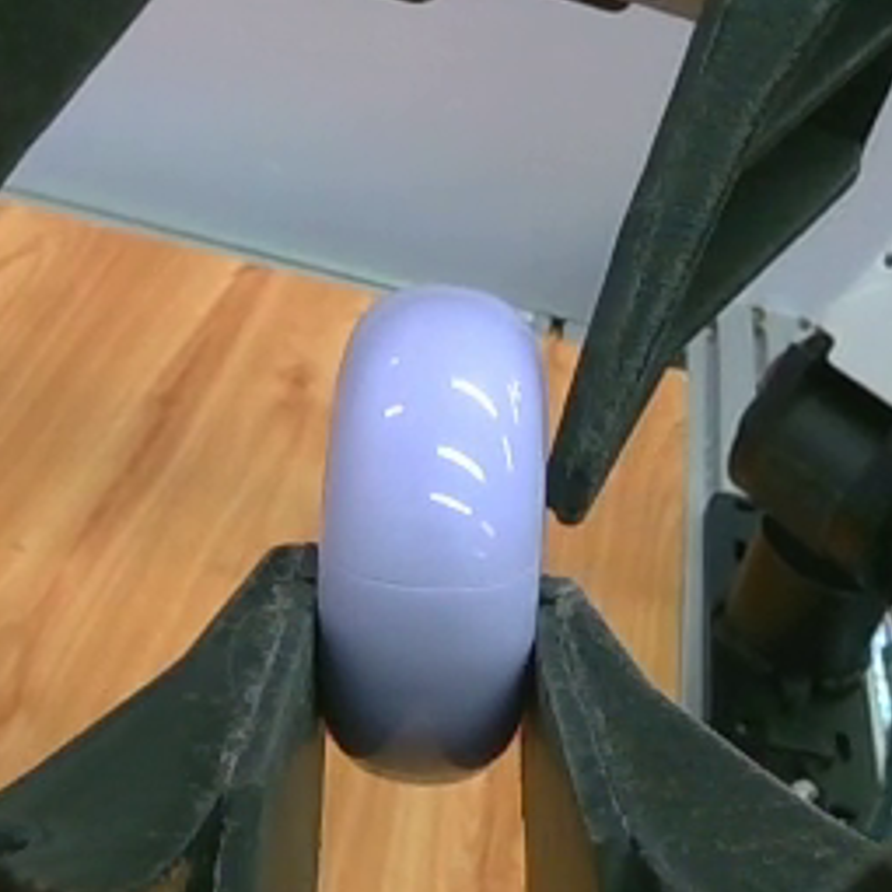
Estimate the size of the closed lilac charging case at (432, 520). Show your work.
Actual span ≈ 4.7 cm
Edge pixels: (416, 782), (447, 289)
Apparent span = √((447 - 416)² + (782 - 289)²) = 494 px
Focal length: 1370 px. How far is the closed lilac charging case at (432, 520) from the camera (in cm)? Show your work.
Depth = focal length × actual span / apparent span = 1370 × 4.7 / 494 = 13.0 cm
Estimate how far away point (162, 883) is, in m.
0.062
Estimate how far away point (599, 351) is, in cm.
13.4
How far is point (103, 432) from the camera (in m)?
0.635
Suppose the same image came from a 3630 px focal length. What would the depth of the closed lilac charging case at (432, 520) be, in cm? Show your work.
Depth = focal length × actual span / apparent span = 3630 × 4.7 / 494 = 34.5 cm
